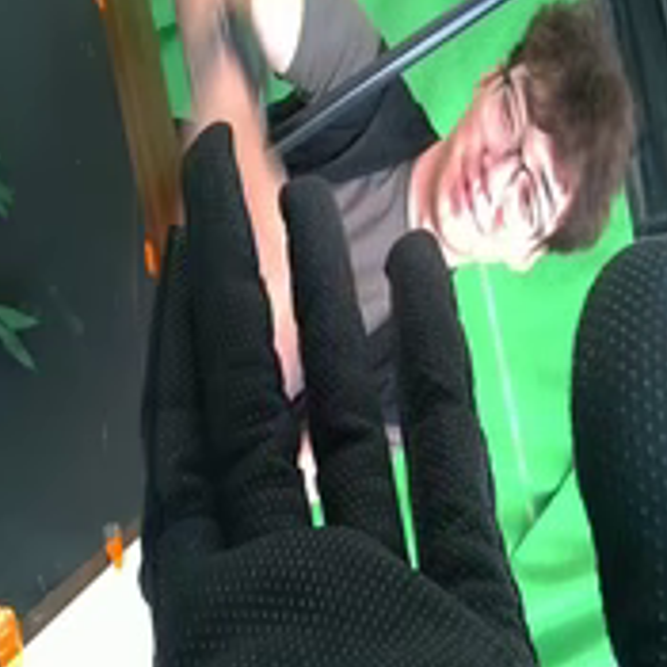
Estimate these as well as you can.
closer one (the spot at pixel (120, 341), the spot at pixel (81, 417)) ... the spot at pixel (81, 417)
closer one (the spot at pixel (93, 543), the spot at pixel (47, 47)) ... the spot at pixel (93, 543)
camera-to-spot at pixel (59, 32) distance ... 32.2 centimeters
viewer distance to the spot at pixel (116, 283) ... 34.3 centimeters
depth of the spot at pixel (70, 28) ... 34.0 centimeters
distance the spot at pixel (116, 283) to the spot at pixel (59, 32) ... 11.4 centimeters
